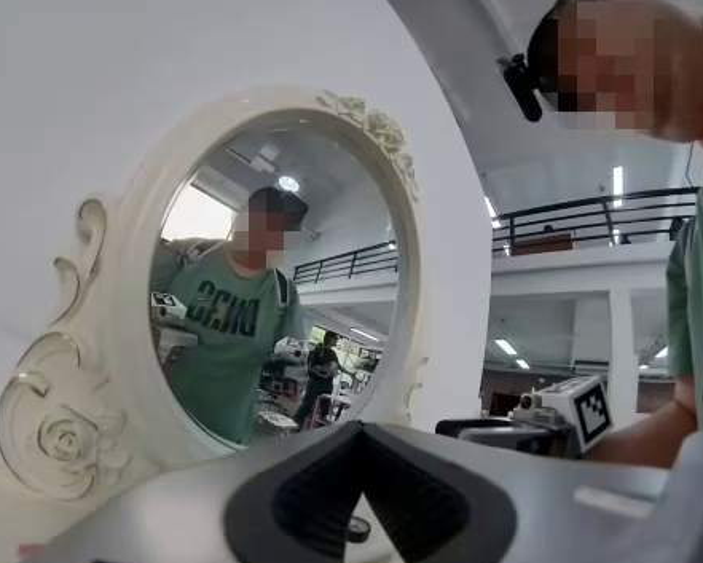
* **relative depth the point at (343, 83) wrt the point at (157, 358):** 0.22m
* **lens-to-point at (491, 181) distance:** 4.76m
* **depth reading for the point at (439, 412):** 0.57m
